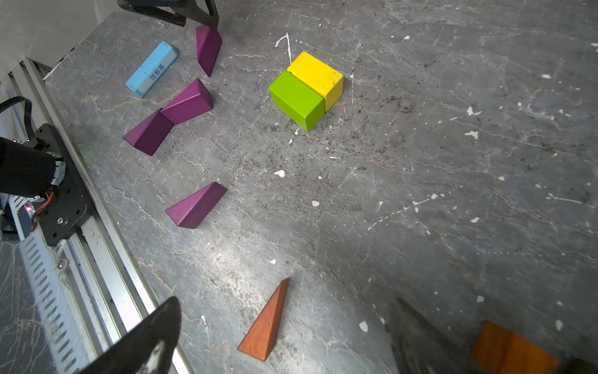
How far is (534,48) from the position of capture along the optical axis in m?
0.220

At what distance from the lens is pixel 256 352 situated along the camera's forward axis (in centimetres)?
17.1

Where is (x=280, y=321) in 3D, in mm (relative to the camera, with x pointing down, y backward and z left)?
(120, -200, 7)

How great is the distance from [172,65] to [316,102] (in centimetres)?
25.3

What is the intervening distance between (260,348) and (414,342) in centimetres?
13.7

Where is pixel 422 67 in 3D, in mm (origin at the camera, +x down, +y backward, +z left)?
(-128, -240, -154)

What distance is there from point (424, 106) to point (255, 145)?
194 mm

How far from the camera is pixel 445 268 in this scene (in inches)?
7.28

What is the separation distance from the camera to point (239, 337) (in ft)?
0.670

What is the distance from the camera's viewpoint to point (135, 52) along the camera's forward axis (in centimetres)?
35.5

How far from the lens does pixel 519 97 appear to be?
210 mm

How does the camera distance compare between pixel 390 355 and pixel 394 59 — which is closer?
pixel 390 355

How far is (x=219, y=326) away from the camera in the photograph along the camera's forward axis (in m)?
0.211

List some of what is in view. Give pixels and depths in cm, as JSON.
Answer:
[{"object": "orange block", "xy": [511, 353], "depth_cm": 13.9}, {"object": "light-blue bar", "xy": [152, 69], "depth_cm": 31.3}, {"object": "red-brown wedge", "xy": [267, 323], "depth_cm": 17.5}]

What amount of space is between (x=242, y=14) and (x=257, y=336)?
0.400 metres

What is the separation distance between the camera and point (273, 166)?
0.245 metres

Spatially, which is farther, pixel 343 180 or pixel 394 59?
pixel 394 59

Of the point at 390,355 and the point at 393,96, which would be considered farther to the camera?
the point at 393,96
